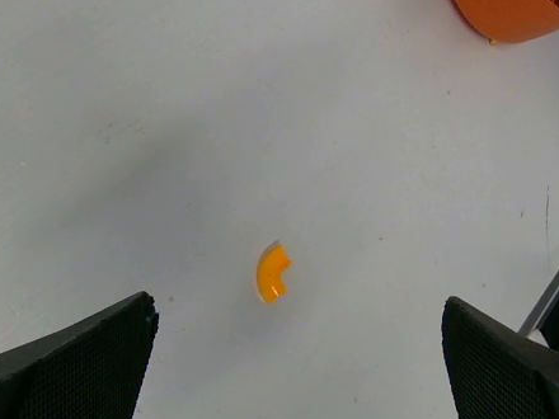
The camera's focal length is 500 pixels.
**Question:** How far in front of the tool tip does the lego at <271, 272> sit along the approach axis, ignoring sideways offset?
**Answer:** 0.137 metres more.

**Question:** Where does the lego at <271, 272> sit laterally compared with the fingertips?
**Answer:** That's 0.029 metres left.

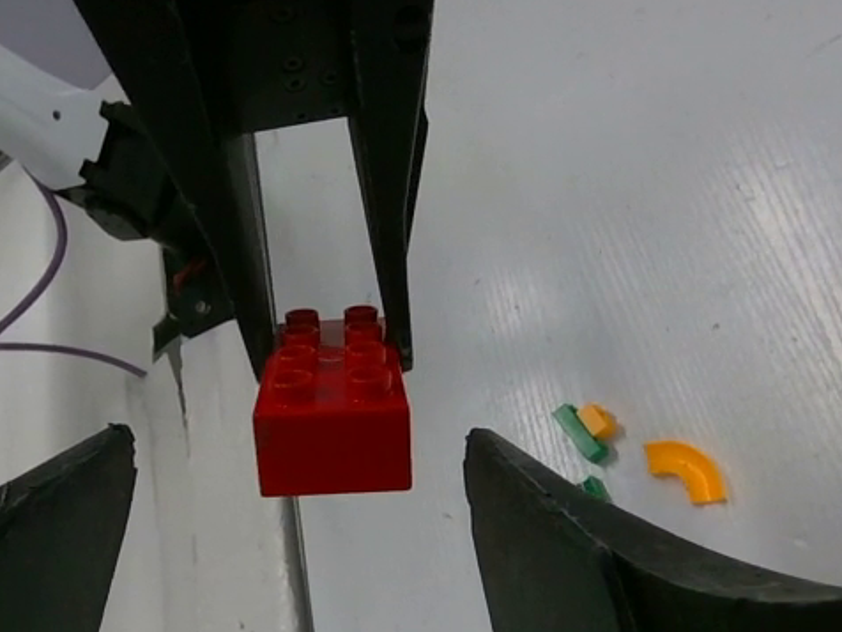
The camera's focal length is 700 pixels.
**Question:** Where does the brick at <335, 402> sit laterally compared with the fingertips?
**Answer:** That's 0.008 metres right.

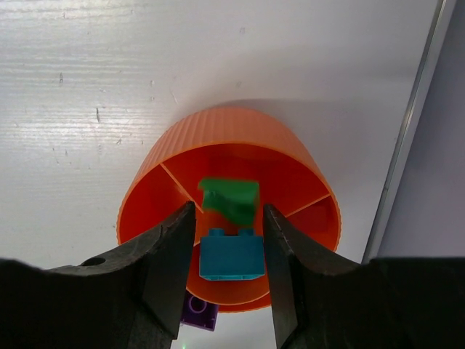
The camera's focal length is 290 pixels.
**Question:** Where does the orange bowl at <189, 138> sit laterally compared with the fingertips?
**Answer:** That's 0.024 metres left.

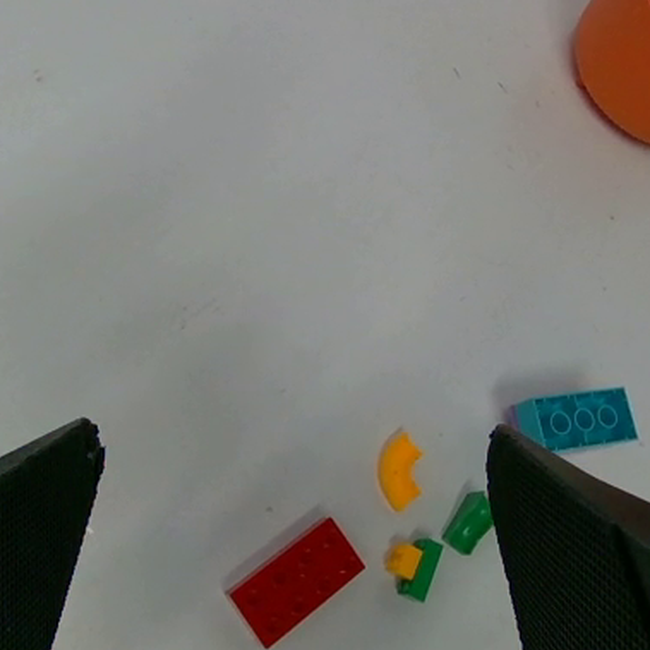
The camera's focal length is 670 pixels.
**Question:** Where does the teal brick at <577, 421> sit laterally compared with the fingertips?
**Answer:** That's 0.152 metres right.

